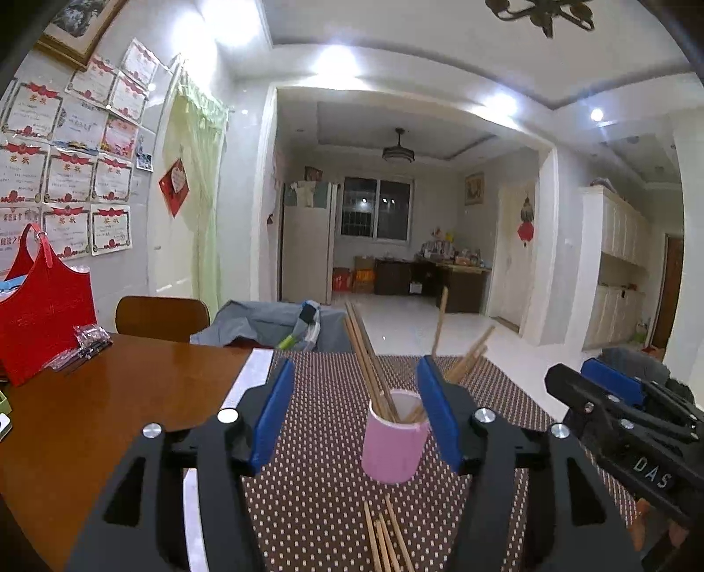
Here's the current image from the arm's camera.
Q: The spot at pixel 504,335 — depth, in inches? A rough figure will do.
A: Around 113 in.
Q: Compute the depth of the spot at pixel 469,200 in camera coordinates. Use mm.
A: The depth is 4185 mm.
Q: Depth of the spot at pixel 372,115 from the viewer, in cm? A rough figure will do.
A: It's about 296 cm away.
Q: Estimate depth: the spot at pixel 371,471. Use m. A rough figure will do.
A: That's 0.30 m.
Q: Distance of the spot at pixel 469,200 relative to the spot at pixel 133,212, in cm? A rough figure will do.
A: About 464 cm apart.
